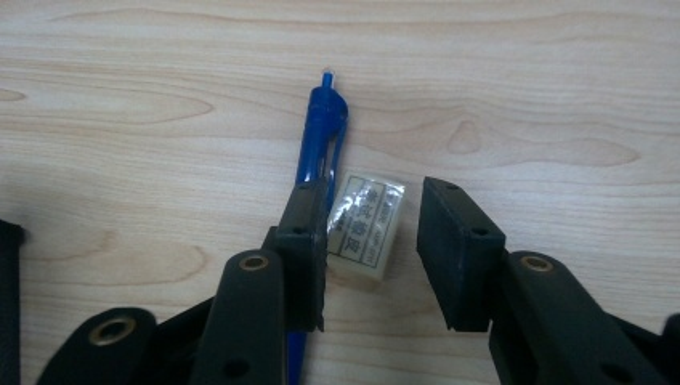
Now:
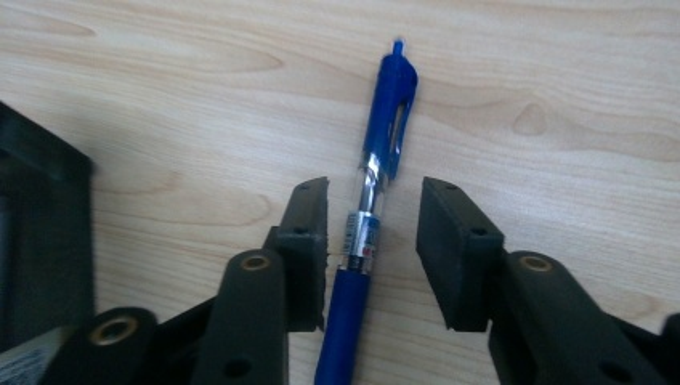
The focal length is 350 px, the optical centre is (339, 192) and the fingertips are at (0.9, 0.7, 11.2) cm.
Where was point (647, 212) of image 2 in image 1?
[592, 222]
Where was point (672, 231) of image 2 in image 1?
[619, 240]
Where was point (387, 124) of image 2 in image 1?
[319, 158]
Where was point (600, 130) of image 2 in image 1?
[536, 141]
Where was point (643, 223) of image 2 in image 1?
[589, 234]
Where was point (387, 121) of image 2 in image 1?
[319, 155]
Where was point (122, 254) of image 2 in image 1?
[53, 326]
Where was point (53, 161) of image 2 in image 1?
out of view
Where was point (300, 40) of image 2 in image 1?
[230, 82]
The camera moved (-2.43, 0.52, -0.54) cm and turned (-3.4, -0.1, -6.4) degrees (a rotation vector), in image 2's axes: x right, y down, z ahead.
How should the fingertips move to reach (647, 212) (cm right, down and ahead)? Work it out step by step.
Match in image 1: (592, 222)
Lens distortion: small
Without the rotation = (592, 222) rotated by (3.4, 0.1, 6.4) degrees = (588, 229)
Disparity in x = 588 - 647 = -59 px
Pixels from centre = 588 - 339 = 249 px
Depth = (focal length · move right - pixels from centre · move ahead) / disparity = (350 · (-2.43) - 249 · (-0.54)) / (-59) = (-850.5 - (-134.46)) / (-59) = -716.04 / (-59) = 12.1 cm
Right of the camera ≈ 10.8 cm
Down from the camera ≈ 0.7 cm
Offset = (right, down, depth) - fingertips = (10.8, 0.7, 12.1) - (0.9, 0.7, 11.2) = (9.9, 0.0, 0.9) cm
Would the fingertips close on that exact spot? no
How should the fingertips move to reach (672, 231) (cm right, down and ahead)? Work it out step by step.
Match in image 1: (619, 240)
Lens distortion: small
Without the rotation = (619, 240) rotated by (3.4, 0.1, 6.4) degrees = (612, 250)
Disparity in x = 612 - 672 = -60 px
Pixels from centre = 612 - 339 = 273 px
Depth = (focal length · move right - pixels from centre · move ahead) / disparity = (350 · (-2.43) - 273 · (-0.54)) / (-60) = (-850.5 - (-147.42)) / (-60) = -703.08 / (-60) = 11.7 cm
Right of the camera ≈ 11.3 cm
Down from the camera ≈ 1.3 cm
Offset = (right, down, depth) - fingertips = (11.3, 1.3, 11.7) - (0.9, 0.7, 11.2) = (10.4, 0.6, 0.5) cm
Would the fingertips close on that exact spot? no
